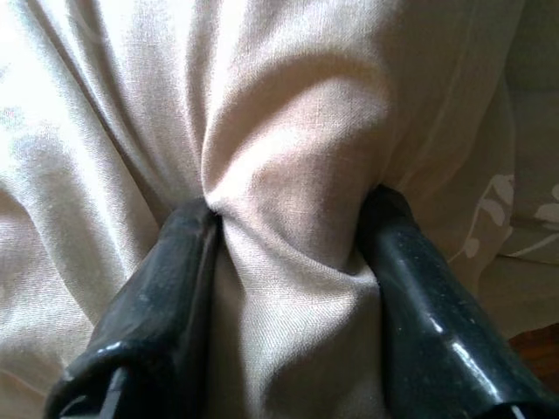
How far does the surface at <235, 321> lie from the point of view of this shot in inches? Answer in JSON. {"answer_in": 2.6}
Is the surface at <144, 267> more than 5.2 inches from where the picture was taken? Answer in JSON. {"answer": false}
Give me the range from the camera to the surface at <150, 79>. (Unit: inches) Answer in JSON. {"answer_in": 3.2}
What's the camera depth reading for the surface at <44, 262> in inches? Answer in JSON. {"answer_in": 3.5}
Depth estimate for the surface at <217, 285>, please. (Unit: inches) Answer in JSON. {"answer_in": 2.8}
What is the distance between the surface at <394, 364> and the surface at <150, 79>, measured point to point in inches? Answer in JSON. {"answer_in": 3.2}
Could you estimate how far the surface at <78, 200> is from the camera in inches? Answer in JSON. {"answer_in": 3.2}
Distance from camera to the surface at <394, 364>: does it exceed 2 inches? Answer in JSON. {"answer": true}
